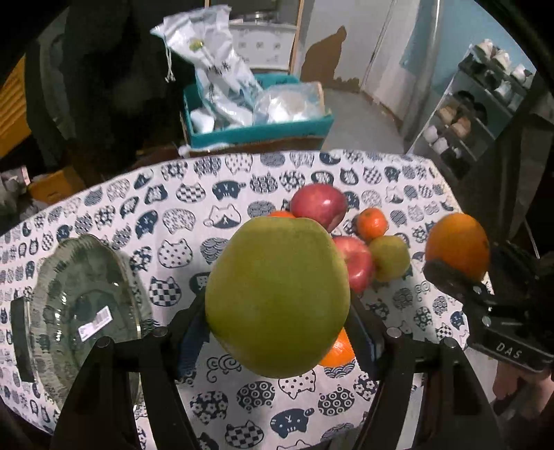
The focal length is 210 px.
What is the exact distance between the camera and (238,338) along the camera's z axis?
7.3 centimetres

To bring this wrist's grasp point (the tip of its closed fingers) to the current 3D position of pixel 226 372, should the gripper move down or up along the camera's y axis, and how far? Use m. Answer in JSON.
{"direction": "down", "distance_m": 0.108}

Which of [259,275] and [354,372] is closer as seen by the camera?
[259,275]

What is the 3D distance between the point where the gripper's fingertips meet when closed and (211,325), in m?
0.055

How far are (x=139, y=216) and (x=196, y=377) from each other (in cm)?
20.9

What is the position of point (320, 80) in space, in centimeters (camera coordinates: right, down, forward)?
(35.2, -121.5, 134.1)

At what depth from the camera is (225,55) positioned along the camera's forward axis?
0.393 meters

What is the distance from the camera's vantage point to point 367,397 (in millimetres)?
172

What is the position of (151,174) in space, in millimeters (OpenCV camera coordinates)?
(-183, -87, 267)

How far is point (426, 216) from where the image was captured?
0.346 meters

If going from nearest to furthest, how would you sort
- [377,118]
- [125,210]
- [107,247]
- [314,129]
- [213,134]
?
[107,247]
[125,210]
[213,134]
[314,129]
[377,118]

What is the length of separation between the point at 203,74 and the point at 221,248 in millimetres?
387

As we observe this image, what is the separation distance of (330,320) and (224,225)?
8.51 inches

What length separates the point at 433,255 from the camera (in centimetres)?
12.6

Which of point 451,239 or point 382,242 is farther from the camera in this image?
point 382,242

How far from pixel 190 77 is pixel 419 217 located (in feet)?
2.102

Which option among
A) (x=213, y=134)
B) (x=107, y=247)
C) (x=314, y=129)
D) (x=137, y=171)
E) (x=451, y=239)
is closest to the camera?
(x=451, y=239)

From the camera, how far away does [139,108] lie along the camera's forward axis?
397 millimetres

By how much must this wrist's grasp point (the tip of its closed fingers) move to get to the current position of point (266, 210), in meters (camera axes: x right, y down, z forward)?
(-0.013, -0.067, 0.164)

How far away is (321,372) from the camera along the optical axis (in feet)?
0.656

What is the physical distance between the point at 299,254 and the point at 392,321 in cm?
25.0

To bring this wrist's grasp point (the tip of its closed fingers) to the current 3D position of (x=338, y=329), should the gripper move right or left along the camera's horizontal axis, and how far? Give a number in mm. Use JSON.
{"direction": "right", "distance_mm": 27}

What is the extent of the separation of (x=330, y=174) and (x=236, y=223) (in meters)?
0.176

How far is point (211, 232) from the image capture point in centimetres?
25.8

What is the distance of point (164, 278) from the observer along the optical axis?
0.208 meters

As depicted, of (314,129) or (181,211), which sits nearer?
(181,211)

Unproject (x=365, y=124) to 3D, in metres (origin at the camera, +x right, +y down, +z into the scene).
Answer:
(0.595, -0.726, 1.185)
